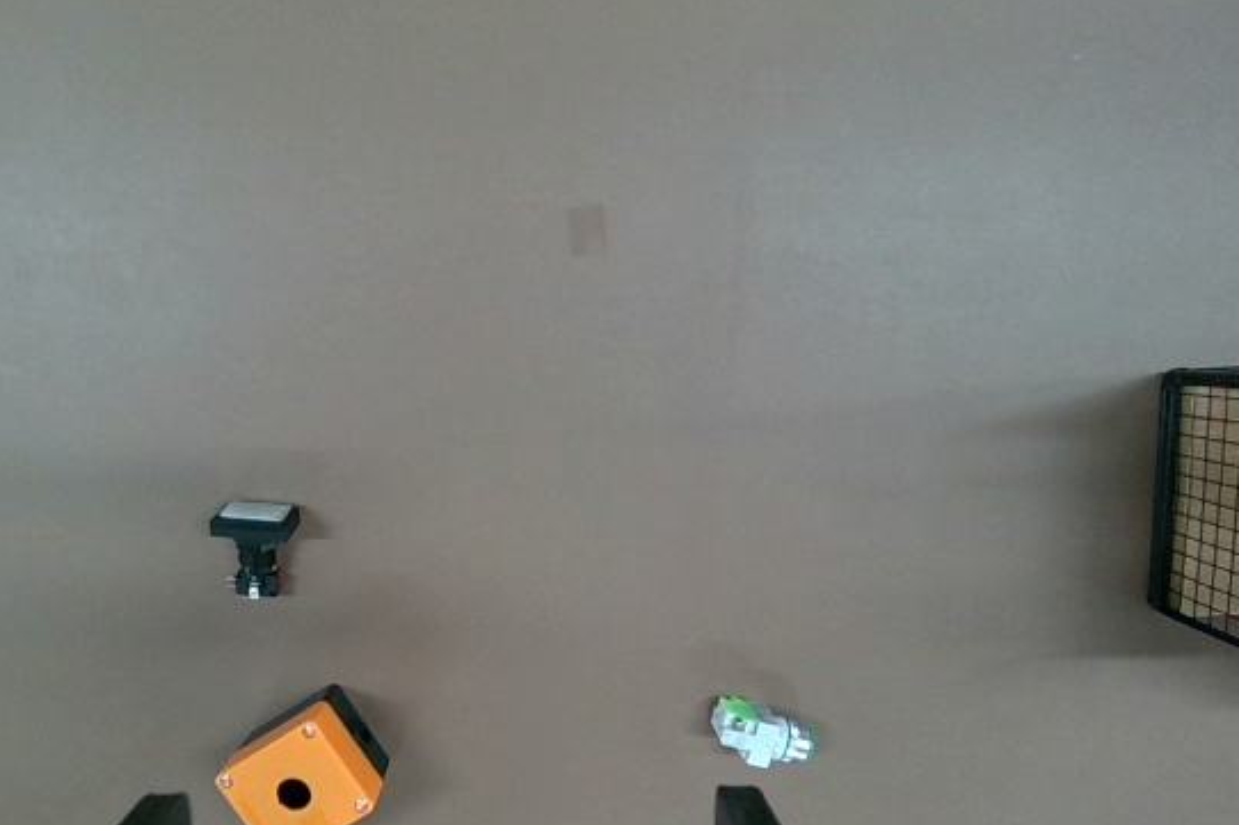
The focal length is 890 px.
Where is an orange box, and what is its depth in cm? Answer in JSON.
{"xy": [307, 775], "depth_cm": 55.1}
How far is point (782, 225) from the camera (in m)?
0.55
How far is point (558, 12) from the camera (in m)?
0.53
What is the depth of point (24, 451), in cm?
58.9
